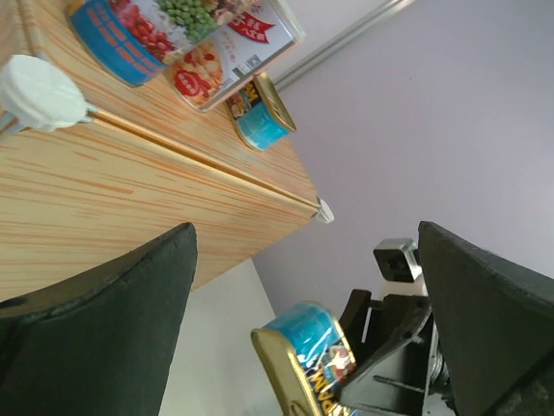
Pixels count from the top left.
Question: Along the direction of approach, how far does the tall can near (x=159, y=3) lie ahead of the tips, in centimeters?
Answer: 14.9 cm

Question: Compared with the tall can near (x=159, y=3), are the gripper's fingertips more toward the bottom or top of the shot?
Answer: bottom

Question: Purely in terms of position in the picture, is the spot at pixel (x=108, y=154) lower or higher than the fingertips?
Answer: higher

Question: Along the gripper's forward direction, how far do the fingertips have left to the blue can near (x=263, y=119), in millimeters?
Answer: 234 mm

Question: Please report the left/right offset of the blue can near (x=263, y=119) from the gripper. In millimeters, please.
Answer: 49 mm to the left

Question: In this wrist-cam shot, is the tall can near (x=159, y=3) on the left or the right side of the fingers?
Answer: left

